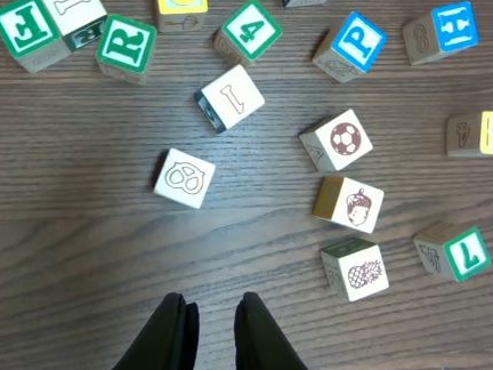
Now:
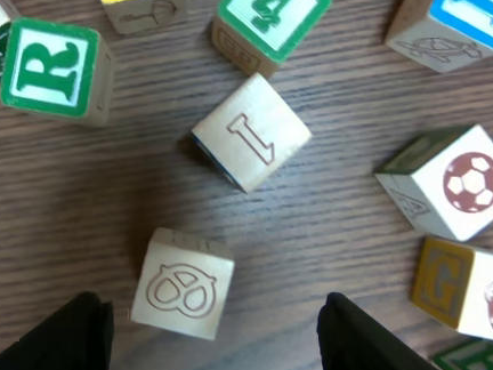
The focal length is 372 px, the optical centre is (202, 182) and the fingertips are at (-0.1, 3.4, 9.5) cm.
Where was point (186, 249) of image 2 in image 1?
[189, 155]
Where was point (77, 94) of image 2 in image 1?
[139, 60]
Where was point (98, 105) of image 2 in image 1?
[146, 70]
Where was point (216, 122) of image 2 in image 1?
[214, 87]
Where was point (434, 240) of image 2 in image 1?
[327, 177]
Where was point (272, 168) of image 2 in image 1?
[242, 116]
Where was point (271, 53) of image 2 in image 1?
[247, 54]
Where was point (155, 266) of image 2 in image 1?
[172, 162]
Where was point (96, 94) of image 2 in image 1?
[148, 62]
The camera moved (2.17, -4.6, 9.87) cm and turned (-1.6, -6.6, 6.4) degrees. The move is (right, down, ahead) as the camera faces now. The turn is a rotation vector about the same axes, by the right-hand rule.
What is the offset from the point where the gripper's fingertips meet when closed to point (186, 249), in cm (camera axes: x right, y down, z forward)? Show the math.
In image 1: (189, 155)
Lens distortion: small
Without the rotation = (189, 155) rotated by (1.6, 6.6, -6.4) degrees = (228, 144)
Shift in y = 144 - 249 = -105 px
Pixels from centre = 144 - 182 = -38 px
Depth = (focal length * move down - pixels from centre * move ahead) / shift = (372 * (-4.6) - (-38) * 9.87) / (-105) = (-1711.2 - (-375.06)) / (-105) = -1336.14 / (-105) = 12.7 cm
Right of the camera = (x - centre x) * depth / focal length = (186 - 202) * 12.7 / 372 = -0.5 cm
Down from the camera = (y - centre y) * depth / focal length = (249 - 182) * 12.7 / 372 = 2.3 cm
Offset = (right, down, depth) - fingertips = (-0.5, 2.3, 12.7) - (-0.1, 3.4, 9.5) = (-0.4, -1.1, 3.2) cm
Between the fingers? no
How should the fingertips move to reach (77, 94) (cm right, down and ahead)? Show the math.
In image 1: (139, 60)
Lens distortion: small
Without the rotation = (139, 60) rotated by (1.6, 6.6, -6.4) degrees = (168, 56)
Shift in x = 168 - 77 = 91 px
Pixels from centre = 168 - 202 = -34 px
Depth = (focal length * move right - pixels from centre * move ahead) / shift = (372 * 2.17 - (-34) * 9.87) / 91 = (807.24 - (-335.58)) / 91 = 1142.82 / 91 = 12.6 cm
Right of the camera = (x - centre x) * depth / focal length = (77 - 202) * 12.6 / 372 = -4.2 cm
Down from the camera = (y - centre y) * depth / focal length = (94 - 182) * 12.6 / 372 = -3.0 cm
Offset = (right, down, depth) - fingertips = (-4.2, -3.0, 12.6) - (-0.1, 3.4, 9.5) = (-4.1, -6.4, 3.1) cm
Between the fingers? no
